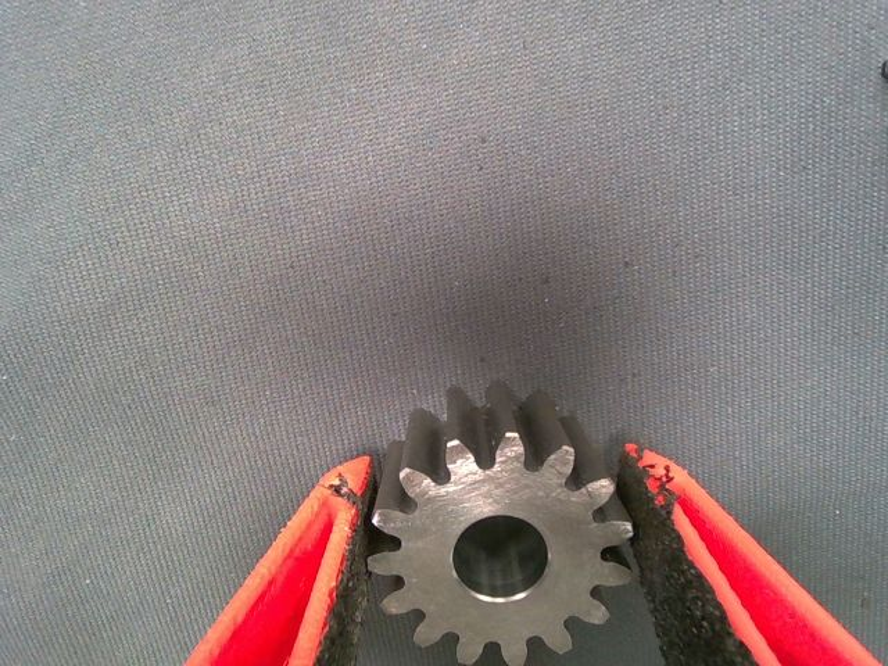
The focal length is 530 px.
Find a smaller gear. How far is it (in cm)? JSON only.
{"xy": [498, 548], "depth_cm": 8.8}
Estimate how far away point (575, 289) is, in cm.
10.2
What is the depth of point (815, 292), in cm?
10.2
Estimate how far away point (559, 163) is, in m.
0.096
